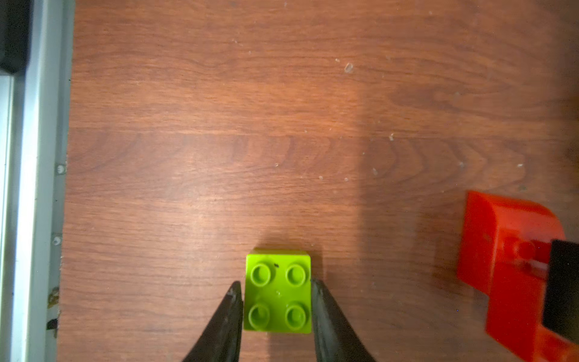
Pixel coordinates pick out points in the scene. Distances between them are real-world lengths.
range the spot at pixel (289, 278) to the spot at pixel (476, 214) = 10 cm.
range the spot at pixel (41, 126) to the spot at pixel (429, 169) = 23 cm.
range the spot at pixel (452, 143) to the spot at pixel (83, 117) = 22 cm.
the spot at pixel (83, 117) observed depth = 12 cm.
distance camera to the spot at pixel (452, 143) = 11 cm.
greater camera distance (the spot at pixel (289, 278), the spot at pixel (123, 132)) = The spot at pixel (123, 132).
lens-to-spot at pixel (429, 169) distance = 11 cm.
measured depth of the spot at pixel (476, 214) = 11 cm.
